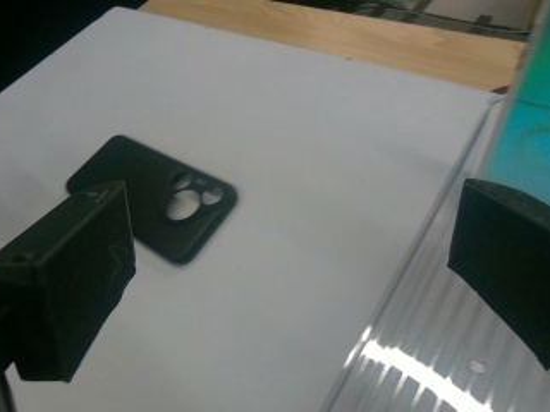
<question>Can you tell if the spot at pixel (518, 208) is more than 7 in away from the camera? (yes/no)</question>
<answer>No</answer>
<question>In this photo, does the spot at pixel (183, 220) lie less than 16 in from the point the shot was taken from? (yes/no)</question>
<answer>Yes</answer>
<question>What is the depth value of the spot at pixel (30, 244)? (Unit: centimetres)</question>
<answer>About 6.6 cm</answer>
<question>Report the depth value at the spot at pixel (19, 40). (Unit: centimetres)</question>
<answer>About 61.1 cm</answer>
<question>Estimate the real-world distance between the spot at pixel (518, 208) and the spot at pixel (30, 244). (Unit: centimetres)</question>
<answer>About 9.8 cm</answer>
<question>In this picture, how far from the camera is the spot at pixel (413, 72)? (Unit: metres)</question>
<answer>About 0.375 m</answer>
